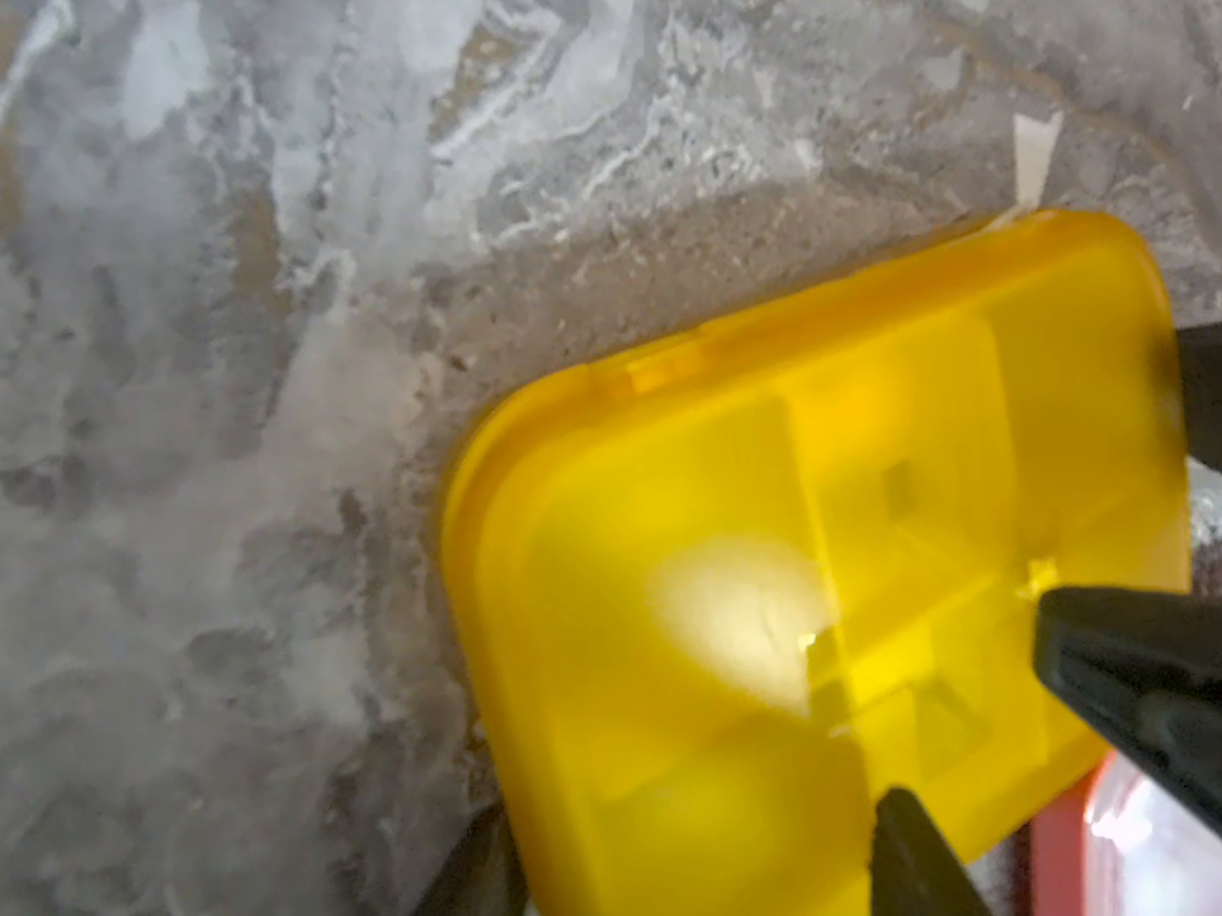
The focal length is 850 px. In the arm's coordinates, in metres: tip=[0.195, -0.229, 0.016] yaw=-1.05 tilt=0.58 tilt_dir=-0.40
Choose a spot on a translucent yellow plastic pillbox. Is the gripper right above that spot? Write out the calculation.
Translucent yellow plastic pillbox: pixel (769, 520)
Going straight down, the gripper lands at: (693, 834)
Offset right in the picture ≈ 0.005 m
Offset up in the picture ≈ 0.035 m
Picture right, in the arm's axes = (cos(yaw), sin(yaw)) = (cos(-1.05), sin(-1.05)) = (0.498, -0.867)
Picture up, in the arm's axes = (-sin(yaw), cos(yaw)) = (0.867, 0.498)
Move = offset right × picture right + offset up × picture up = 0.005 × (0.498, -0.867) + 0.035 × (0.867, 0.498) = (0.033, 0.013) m
New position = tip + move = (0.195, -0.229) + (0.033, 0.013) = (0.228, -0.216) m
Length of the move = √(0.033² + 0.013²) = 0.035 m
Lined up (within 0.02 m)? 0.035 ≥ 0.02, so no
